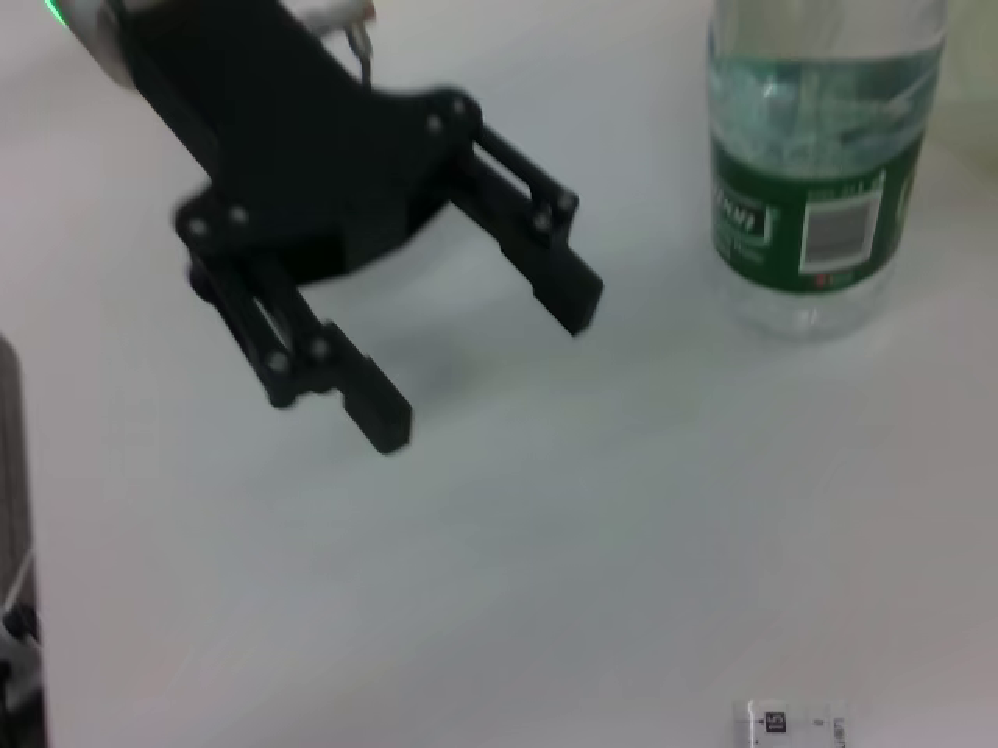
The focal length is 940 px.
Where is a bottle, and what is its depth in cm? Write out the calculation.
Pixel: (819, 170)
Edge pixels: (713, 169), (916, 169)
Apparent size = 916 - 713 = 203 px
True size ~ 5.5 cm
Depth = focal length * true size / apparent size = 940 * 5.5 / 203 = 25.5 cm
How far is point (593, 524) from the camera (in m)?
0.296
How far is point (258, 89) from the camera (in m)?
0.234
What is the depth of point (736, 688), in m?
0.261
